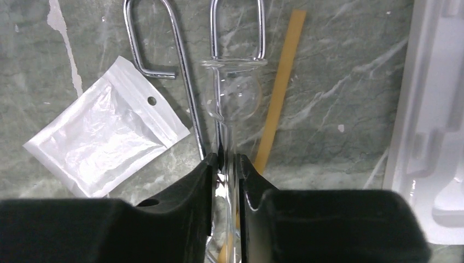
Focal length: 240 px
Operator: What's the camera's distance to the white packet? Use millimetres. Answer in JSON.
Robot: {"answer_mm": 152}
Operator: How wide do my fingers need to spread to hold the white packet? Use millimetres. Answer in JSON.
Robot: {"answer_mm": 59}
